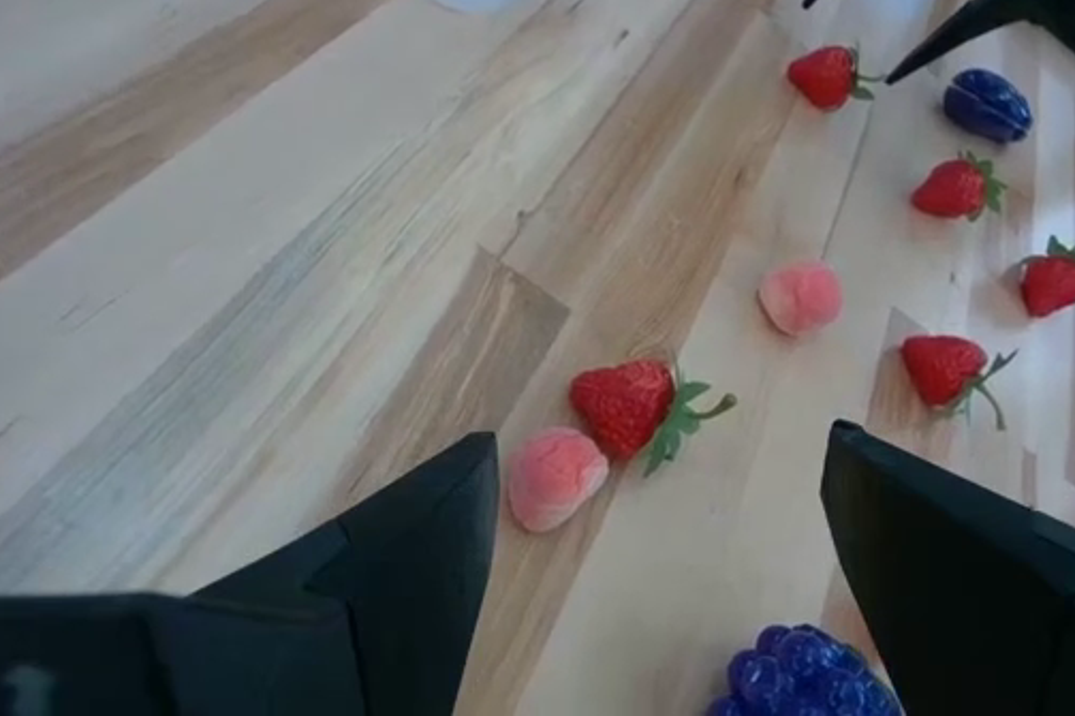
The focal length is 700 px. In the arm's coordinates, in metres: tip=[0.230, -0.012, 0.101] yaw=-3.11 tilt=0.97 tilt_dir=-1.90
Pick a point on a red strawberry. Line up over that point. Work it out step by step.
Red strawberry: at (1058, 270)
Spot straight below the gripper: (447, 585)
Error right in the image: about 0.311 m
Error up in the image: about 0.185 m
Image right, in the arm's axes = (cos(yaw), sin(yaw)) = (cos(-3.11), sin(-3.11)) = (-1.000, -0.032)
Image up, in the arm's axes = (-sin(yaw), cos(yaw)) = (0.032, -1.000)
Move = error right * image right + error up * image up = 0.311 * (-1.000, -0.032) + 0.185 * (0.032, -1.000) = (-0.305, -0.195) m
Target = tip + move = (0.230, -0.012) + (-0.305, -0.195) = (-0.075, -0.207) m
Distance to move = sqrt((-0.305)^2 + (-0.195)^2) = 0.362 m
Lined up to begin with (within 0.02 m)? 0.362 >= 0.02, so no
